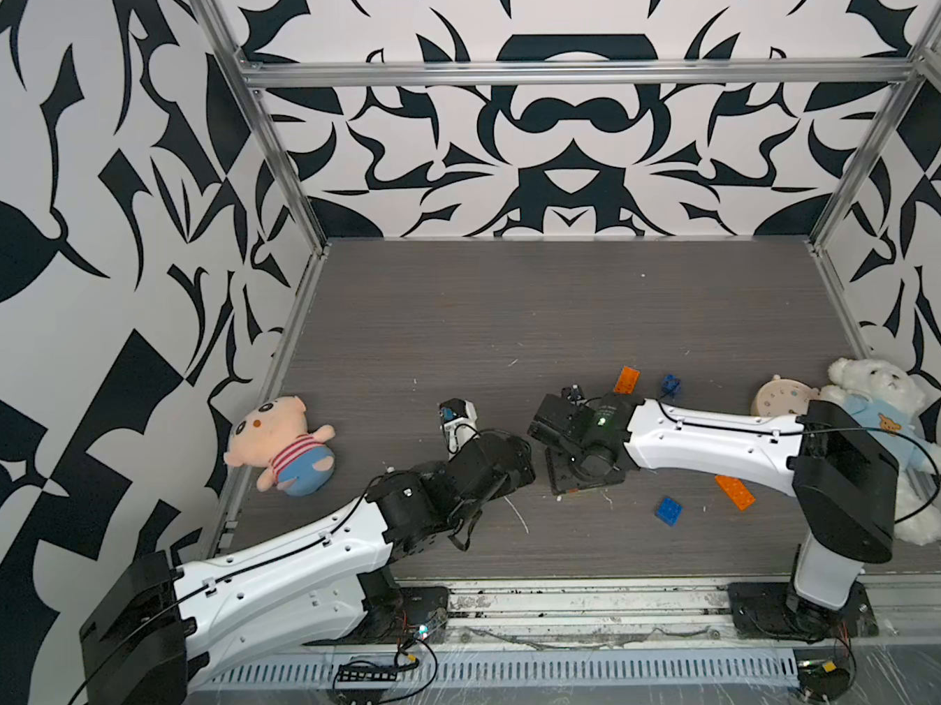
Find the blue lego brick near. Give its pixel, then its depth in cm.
(670, 511), 82.9 cm
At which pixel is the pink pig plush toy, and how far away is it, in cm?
(298, 458), 82.3 cm
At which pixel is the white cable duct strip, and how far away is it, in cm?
(748, 662), 72.2 cm
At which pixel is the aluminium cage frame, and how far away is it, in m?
(558, 613), 0.767 m
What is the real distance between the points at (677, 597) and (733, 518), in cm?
15.2
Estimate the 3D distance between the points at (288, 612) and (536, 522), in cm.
38.2
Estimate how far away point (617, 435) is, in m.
0.584
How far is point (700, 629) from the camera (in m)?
0.744
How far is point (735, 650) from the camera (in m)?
0.730
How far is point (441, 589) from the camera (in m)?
0.768
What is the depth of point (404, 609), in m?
0.749
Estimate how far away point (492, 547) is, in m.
0.816
